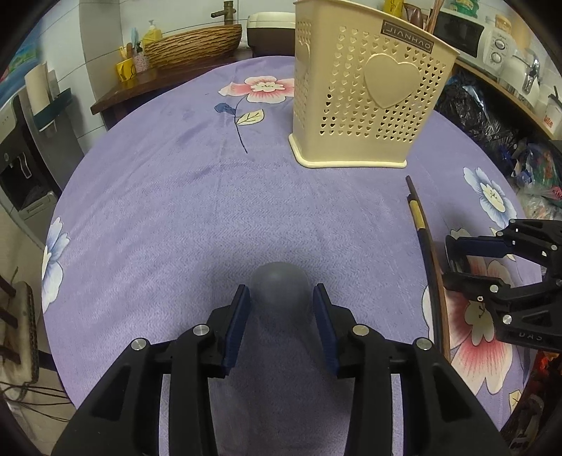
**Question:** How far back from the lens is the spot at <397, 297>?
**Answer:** Maybe 5.1in.

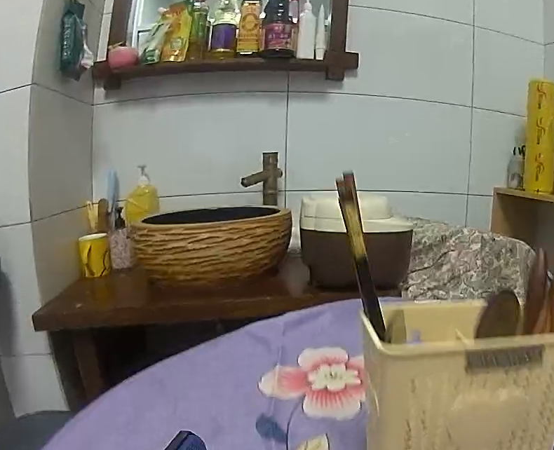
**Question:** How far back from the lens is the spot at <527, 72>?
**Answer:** Maybe 49.7in.

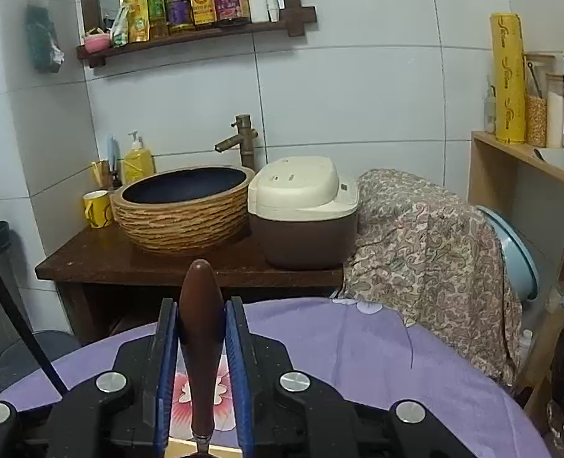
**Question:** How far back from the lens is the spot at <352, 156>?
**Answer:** Maybe 46.1in.

